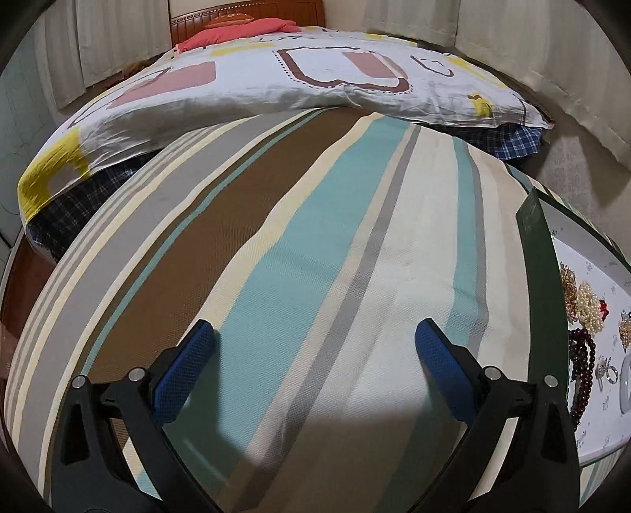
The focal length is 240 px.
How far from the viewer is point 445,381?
77 millimetres

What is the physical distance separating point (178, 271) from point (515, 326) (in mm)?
212

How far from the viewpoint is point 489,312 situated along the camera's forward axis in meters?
0.115

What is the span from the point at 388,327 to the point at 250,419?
7.9 cm

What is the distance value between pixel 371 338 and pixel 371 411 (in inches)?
1.40

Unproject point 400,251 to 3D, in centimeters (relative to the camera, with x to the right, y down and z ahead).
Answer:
(5.0, -0.2, 13.9)

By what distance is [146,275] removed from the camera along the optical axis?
0.427 feet

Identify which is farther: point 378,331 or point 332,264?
point 332,264

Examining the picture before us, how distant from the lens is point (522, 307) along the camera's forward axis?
0.379 ft

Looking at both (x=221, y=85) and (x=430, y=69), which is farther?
(x=430, y=69)

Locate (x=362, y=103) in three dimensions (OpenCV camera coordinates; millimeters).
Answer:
(74, -244, 331)

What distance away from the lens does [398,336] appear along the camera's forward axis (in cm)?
11.0

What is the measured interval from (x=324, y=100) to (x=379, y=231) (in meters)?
0.268

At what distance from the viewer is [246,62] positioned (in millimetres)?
329

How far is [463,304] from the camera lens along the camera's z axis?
0.389ft

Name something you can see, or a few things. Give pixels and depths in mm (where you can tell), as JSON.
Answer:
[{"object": "striped tablecloth", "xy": [299, 245], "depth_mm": 142}, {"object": "dark red bead bracelet", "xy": [583, 364]}, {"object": "dark green tray", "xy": [533, 252]}, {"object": "patterned quilt", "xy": [275, 75], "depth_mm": 310}]

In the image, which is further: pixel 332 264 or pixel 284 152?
pixel 284 152

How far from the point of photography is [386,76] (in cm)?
37.1
